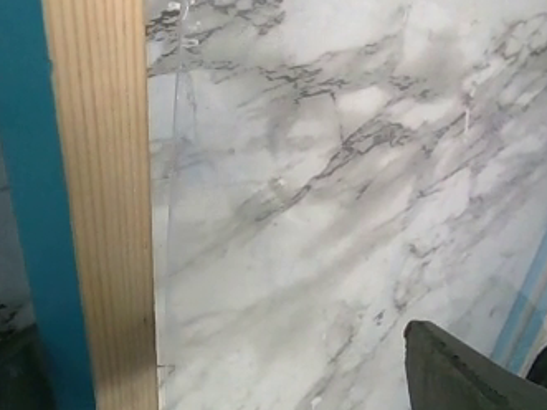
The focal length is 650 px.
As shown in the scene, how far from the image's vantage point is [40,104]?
10.4cm

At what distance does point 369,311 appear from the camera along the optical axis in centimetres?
26.9

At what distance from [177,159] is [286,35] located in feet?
0.128

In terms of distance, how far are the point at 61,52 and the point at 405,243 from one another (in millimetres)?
186

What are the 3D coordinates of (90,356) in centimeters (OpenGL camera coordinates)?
(-3.9, -3.2, -13.4)

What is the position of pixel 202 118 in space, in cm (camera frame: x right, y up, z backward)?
(-1.6, 2.0, -14.9)

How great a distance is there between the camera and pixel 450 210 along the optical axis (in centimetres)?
27.5

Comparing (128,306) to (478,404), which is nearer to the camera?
(478,404)

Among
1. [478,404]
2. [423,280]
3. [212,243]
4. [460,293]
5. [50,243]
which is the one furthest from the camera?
[460,293]

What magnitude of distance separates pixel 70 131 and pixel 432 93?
5.53 inches

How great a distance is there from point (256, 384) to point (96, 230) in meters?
0.130

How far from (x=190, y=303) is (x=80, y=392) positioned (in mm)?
46

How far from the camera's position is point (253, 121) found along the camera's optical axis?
16.2 centimetres

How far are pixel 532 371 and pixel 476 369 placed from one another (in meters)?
0.550

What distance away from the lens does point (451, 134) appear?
9.46 inches

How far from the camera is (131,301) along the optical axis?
13.7cm

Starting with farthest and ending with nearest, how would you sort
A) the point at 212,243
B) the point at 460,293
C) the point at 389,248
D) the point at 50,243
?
the point at 460,293 → the point at 389,248 → the point at 212,243 → the point at 50,243

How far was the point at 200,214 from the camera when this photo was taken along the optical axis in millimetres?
165

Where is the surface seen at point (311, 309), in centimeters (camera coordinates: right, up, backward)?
(1.4, -3.8, -23.2)

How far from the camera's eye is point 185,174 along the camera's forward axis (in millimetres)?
154

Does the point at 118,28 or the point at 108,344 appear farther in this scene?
the point at 108,344

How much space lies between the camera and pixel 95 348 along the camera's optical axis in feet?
0.439

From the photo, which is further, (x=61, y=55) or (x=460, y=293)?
(x=460, y=293)
